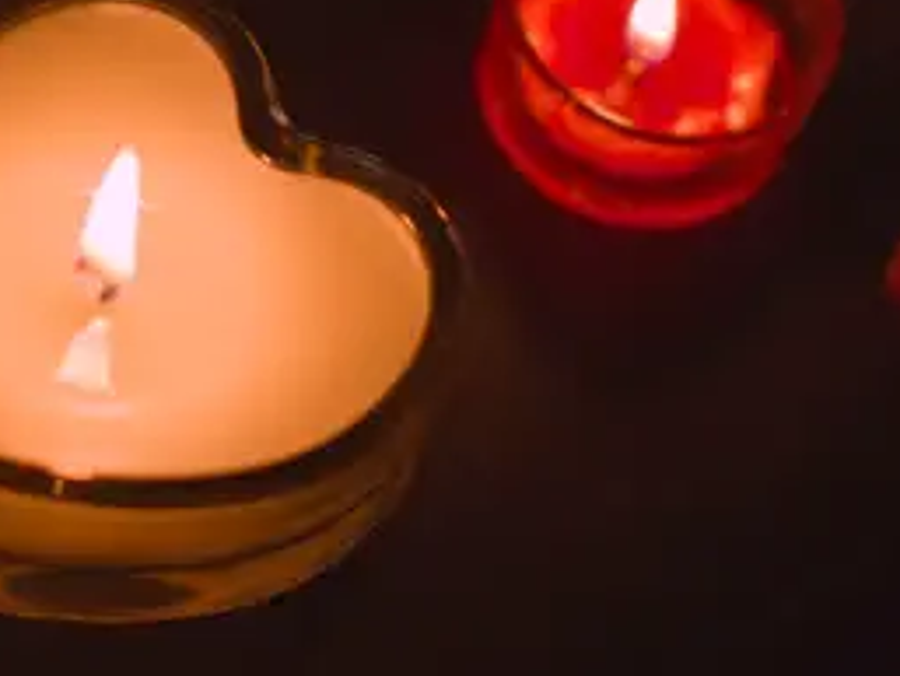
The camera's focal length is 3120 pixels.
Question: Checking: how far is the red glass candle holder at x=656, y=40 from my camera right now? (Unit: mm) A rough figure will do. Return JSON.
Answer: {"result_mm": 400}

Question: How far off is the candle flame at x=113, y=222 from whoever took this picture? (Unit: mm) A rough figure will do. Return JSON.
Answer: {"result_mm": 372}

Question: Judging from the image, how far is the candle rim at x=250, y=127 from the candle flame at x=113, y=222? (Unit: mm) A rough figure will do. Return JSON.
Answer: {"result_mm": 22}

Question: The candle flame at x=113, y=222: how wide? (Unit: mm) A rough figure will do. Return JSON.
Answer: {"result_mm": 6}

